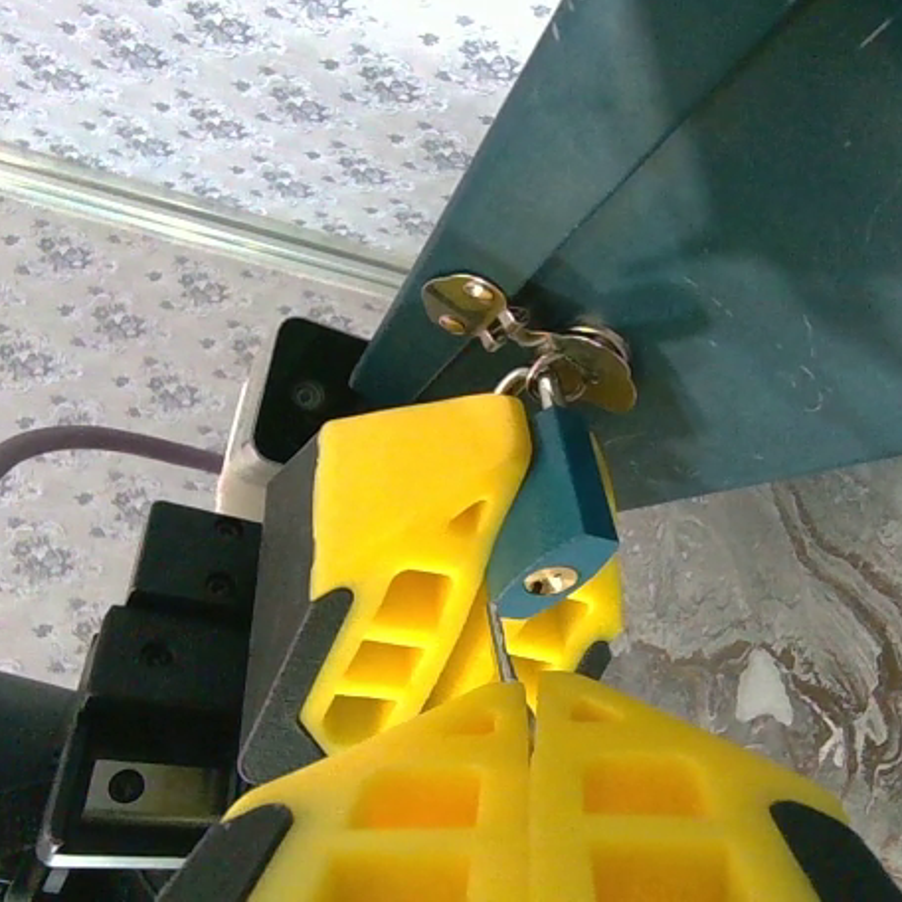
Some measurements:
Do you know how far the fingertips are from the padlock (metres)? -> About 0.030 m
Across and up/down, how far is the brass hasp from where the TCP is pointing (metres)? -> 0.000 m left, 0.032 m up
How far the fingers are from the key (metres)? -> About 0.026 m
